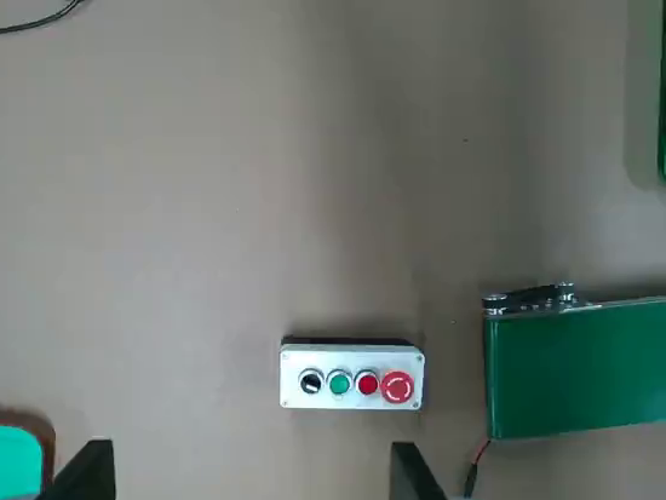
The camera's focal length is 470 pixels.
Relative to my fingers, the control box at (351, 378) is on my right.
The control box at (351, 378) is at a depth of 551 mm.
